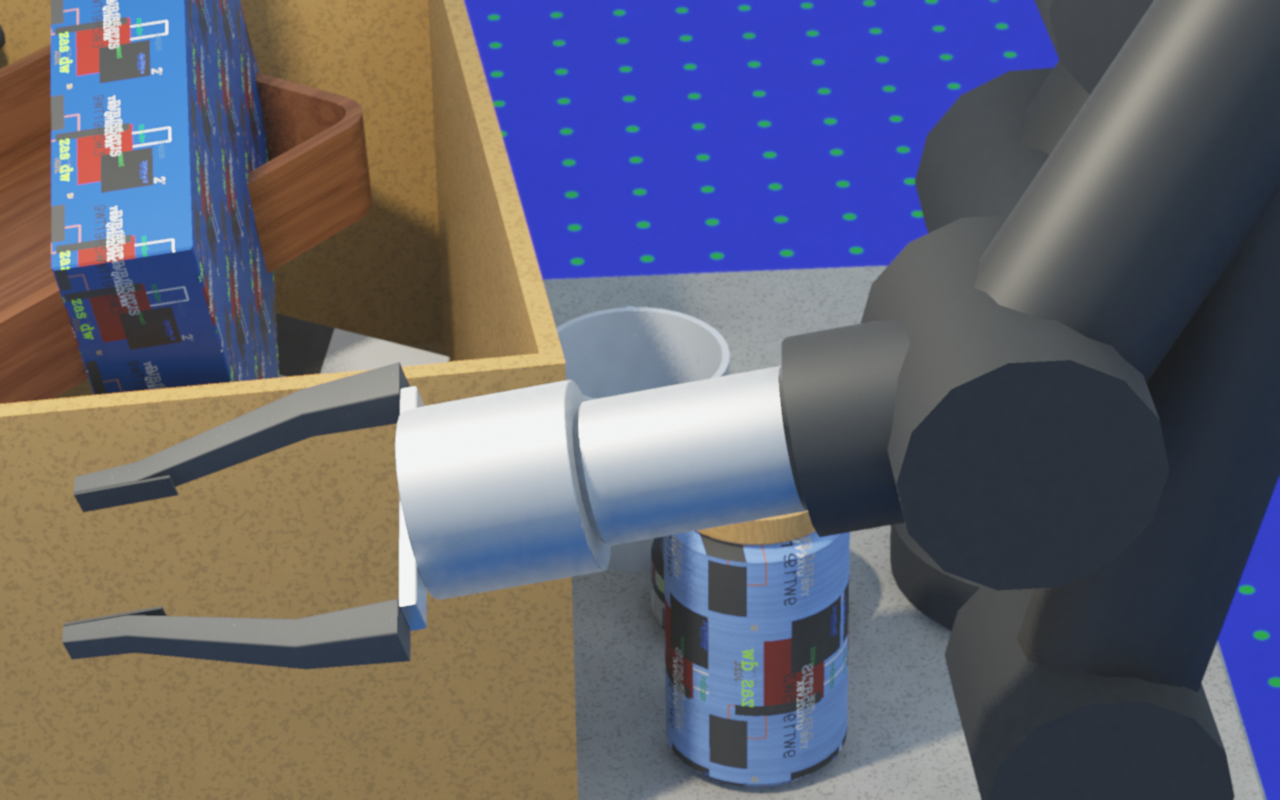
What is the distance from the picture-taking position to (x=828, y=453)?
1343 mm

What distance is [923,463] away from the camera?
4.328ft

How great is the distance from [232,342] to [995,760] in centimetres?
34.3

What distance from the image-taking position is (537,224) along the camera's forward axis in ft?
11.481

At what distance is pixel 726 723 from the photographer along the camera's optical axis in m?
1.665

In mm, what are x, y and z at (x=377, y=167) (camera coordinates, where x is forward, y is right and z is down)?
(1936, -123, -109)

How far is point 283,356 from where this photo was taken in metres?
1.817

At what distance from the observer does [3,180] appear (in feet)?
5.965

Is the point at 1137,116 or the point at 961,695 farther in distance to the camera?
the point at 961,695

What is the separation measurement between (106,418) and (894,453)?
0.344m

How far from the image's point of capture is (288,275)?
1.958m

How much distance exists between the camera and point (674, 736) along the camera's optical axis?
169.2cm

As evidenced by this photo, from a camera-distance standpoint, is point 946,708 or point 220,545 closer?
point 220,545

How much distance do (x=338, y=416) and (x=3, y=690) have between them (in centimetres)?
23.4

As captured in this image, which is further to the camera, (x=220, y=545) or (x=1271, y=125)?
(x=220, y=545)

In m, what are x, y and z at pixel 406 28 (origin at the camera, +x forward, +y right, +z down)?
(1.901, -0.108, -0.171)

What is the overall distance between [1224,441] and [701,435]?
0.180 m
